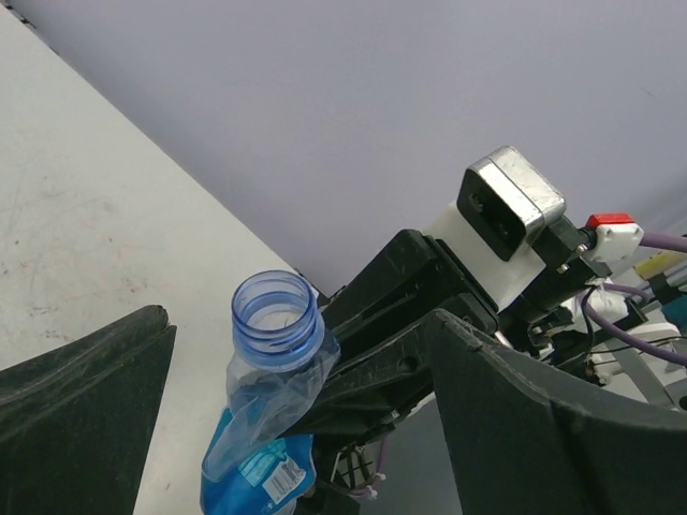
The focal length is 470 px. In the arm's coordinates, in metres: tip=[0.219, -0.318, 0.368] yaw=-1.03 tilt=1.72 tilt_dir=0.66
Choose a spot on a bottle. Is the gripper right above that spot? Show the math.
Bottle: at (256, 467)
Where the gripper would land: (276, 332)
Error right in the image ≈ 0.051 m (measured parallel to the ground, though from here the point appears left of the landing spot)
Error up in the image ≈ 0.002 m
Image right, in the arm's axes = (cos(yaw), sin(yaw)) = (cos(-1.03), sin(-1.03)) = (0.515, -0.857)
Image up, in the arm's axes = (-sin(yaw), cos(yaw)) = (0.857, 0.515)
Move = error right · image right + error up · image up = 0.051 · (0.515, -0.857) + 0.002 · (0.857, 0.515) = (0.028, -0.043) m
Goal = tip + move = (0.219, -0.318) + (0.028, -0.043) = (0.247, -0.361) m
Length of the move = √(0.028² + (-0.043)²) = 0.051 m
Lined up (within 0.02 m)? 0.051 ≥ 0.02, so no
